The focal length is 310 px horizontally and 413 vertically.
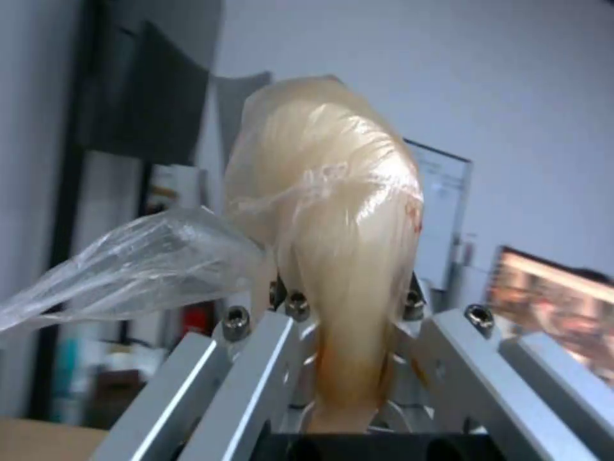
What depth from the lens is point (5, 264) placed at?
72.0cm

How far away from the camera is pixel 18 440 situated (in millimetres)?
531

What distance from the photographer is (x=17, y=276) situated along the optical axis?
2.497ft

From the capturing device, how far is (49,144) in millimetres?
774

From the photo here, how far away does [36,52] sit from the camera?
0.687 metres

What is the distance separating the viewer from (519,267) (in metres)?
1.188

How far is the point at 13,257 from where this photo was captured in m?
0.740

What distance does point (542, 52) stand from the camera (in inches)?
94.25

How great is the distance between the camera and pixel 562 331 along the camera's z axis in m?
1.069
